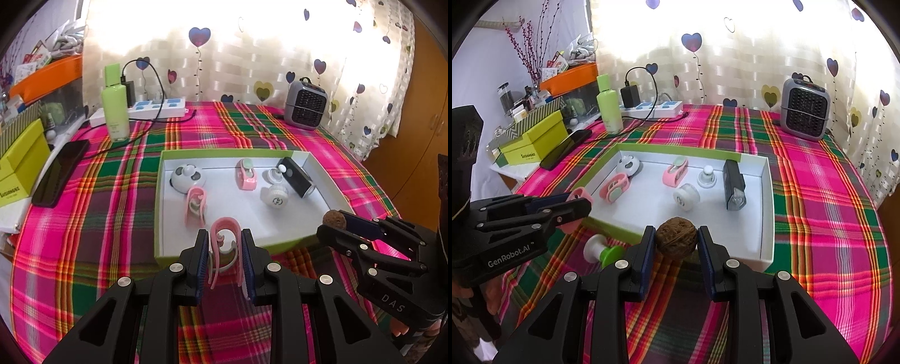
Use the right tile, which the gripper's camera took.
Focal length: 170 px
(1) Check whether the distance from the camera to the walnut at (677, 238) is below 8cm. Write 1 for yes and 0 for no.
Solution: 0
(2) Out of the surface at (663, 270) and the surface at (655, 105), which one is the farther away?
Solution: The surface at (655, 105)
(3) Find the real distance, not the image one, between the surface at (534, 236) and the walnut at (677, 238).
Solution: 9.1cm
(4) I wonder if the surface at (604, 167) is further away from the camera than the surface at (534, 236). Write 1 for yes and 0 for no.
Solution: 1
